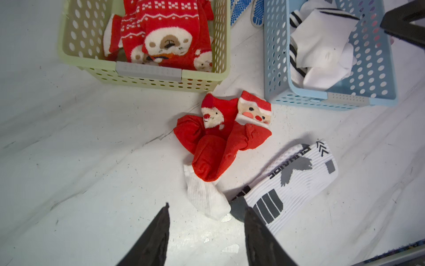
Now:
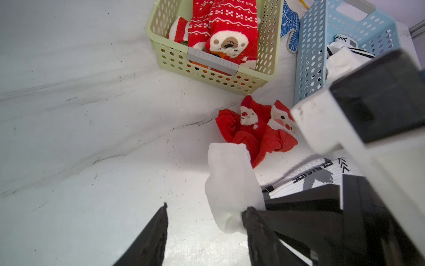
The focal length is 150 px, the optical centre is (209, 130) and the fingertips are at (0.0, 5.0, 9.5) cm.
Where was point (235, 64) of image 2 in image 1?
[177, 69]
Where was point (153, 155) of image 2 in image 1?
[115, 185]
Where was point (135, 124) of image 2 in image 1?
[88, 155]
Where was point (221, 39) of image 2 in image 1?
[157, 40]
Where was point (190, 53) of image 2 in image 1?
[119, 69]
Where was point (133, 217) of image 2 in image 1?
[106, 253]
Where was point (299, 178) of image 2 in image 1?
[276, 172]
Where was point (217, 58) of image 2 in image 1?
[153, 67]
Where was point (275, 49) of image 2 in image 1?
[225, 37]
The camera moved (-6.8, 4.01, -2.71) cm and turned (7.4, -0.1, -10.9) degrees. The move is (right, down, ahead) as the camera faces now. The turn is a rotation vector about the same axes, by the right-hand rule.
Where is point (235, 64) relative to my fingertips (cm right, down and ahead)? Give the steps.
Same point in image 1: (177, 69)
Lens distortion: small
Without the rotation = (177, 69) rotated by (-7.4, 0.1, 10.9) degrees = (188, 86)
Shift in x = 188 - 235 = -47 px
Pixels from centre = 188 - 209 = -21 px
Depth = (focal length * move right - pixels from centre * move ahead) / shift = (150 * (-6.8) - (-21) * (-2.71)) / (-47) = (-1020 - 56.91) / (-47) = -1076.91 / (-47) = 22.9 cm
Right of the camera ~ 4.0 cm
Down from the camera ~ -9.6 cm
Offset = (right, down, depth) - fingertips = (4.0, -9.6, 22.9) - (0.0, 5.0, 9.5) = (4.0, -14.6, 13.4) cm
Would the fingertips close on that exact spot? no
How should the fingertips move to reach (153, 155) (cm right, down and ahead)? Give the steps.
Same point in image 1: (115, 185)
Lens distortion: small
Without the rotation = (115, 185) rotated by (-7.4, 0.1, 10.9) degrees = (100, 188)
Shift in x = 100 - 153 = -53 px
Pixels from centre = 100 - 209 = -109 px
Depth = (focal length * move right - pixels from centre * move ahead) / shift = (150 * (-6.8) - (-109) * (-2.71)) / (-53) = (-1020 - 295.39) / (-53) = -1315.39 / (-53) = 24.8 cm
Right of the camera ~ -9.2 cm
Down from the camera ~ 3.9 cm
Offset = (right, down, depth) - fingertips = (-9.2, 3.9, 24.8) - (0.0, 5.0, 9.5) = (-9.2, -1.1, 15.3) cm
Would the fingertips close on that exact spot? no
